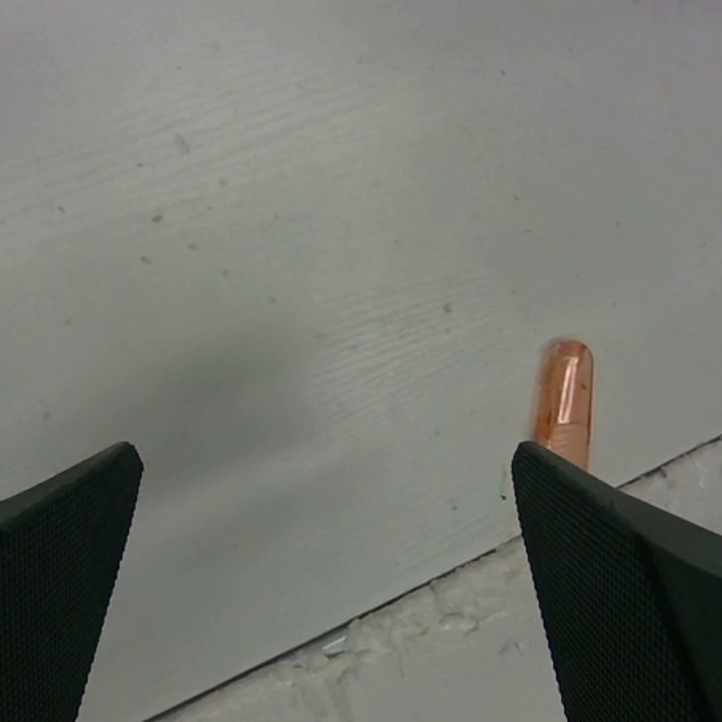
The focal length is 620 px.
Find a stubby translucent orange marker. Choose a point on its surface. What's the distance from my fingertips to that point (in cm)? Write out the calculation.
Where the fingertips would meet: at (318, 490), depth ≈ 14.8 cm
Stubby translucent orange marker: at (563, 397), depth ≈ 27.8 cm
Forward = object depth − fingertip depth = 27.8 − 14.8 = 13.0 cm
Right of the fingertips ≈ 10.3 cm
Down from the fingertips ≈ -2.0 cm
Total distance = √(forward² + right² + down²) = √(13.0² + 10.3² + (-2.0)²) = 16.7 cm
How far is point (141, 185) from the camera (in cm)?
22.7
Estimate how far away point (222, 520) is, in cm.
25.3
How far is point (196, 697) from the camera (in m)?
0.260
